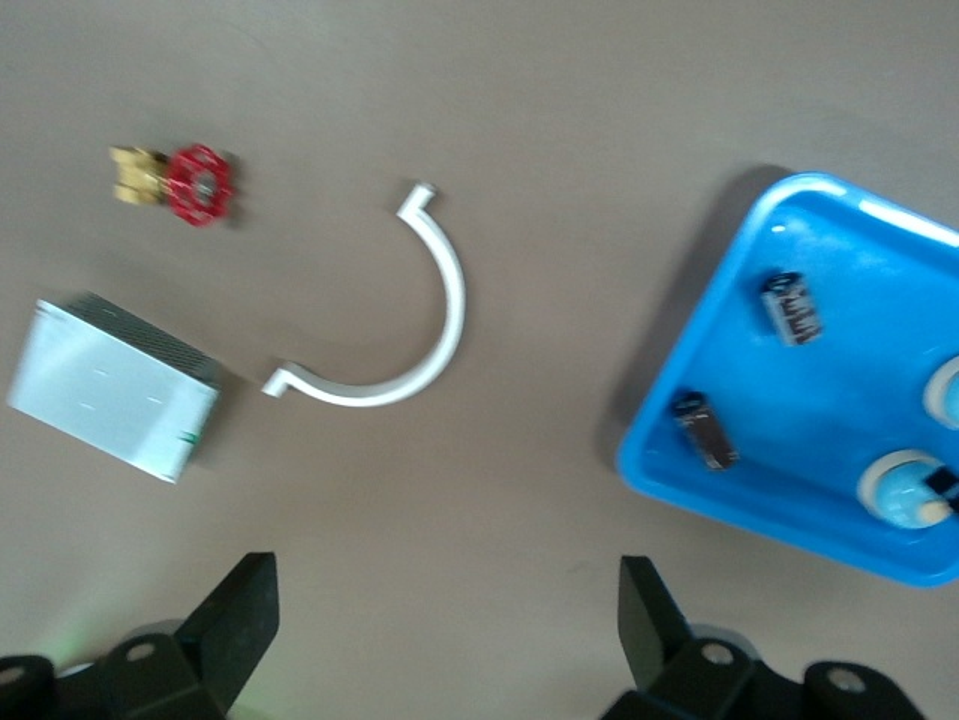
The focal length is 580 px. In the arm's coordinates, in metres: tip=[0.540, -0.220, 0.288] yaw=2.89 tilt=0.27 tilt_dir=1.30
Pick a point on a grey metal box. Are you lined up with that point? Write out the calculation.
Grey metal box: at (113, 390)
Spot straight below the gripper: (471, 310)
Error right in the image ≈ -0.267 m
Error up in the image ≈ -0.048 m
Image right, in the arm's axes = (cos(yaw), sin(yaw)) = (cos(2.89), sin(2.89)) = (-0.969, 0.249)
Image up, in the arm's axes = (-sin(yaw), cos(yaw)) = (-0.249, -0.969)
Move = error right × image right + error up × image up = -0.267 × (-0.969, 0.249) + (-0.048) × (-0.249, -0.969) = (0.271, -0.020) m
Target = tip + move = (0.540, -0.220) + (0.271, -0.020) = (0.811, -0.240) m
Distance to move = √(0.271² + (-0.020)²) = 0.272 m
Lined up (within 0.02 m)? 0.272 ≥ 0.02, so no
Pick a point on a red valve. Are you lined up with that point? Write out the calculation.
Red valve: at (195, 183)
Spot straight below the gripper: (471, 310)
Error right in the image ≈ -0.174 m
Error up in the image ≈ 0.098 m
Image right, in the arm's axes = (cos(yaw), sin(yaw)) = (cos(2.89), sin(2.89)) = (-0.969, 0.249)
Image up, in the arm's axes = (-sin(yaw), cos(yaw)) = (-0.249, -0.969)
Move = error right × image right + error up × image up = -0.174 × (-0.969, 0.249) + 0.098 × (-0.249, -0.969) = (0.144, -0.138) m
Target = tip + move = (0.540, -0.220) + (0.144, -0.138) = (0.684, -0.358) m
Distance to move = √(0.144² + (-0.138)²) = 0.199 m
Lined up (within 0.02 m)? 0.199 ≥ 0.02, so no
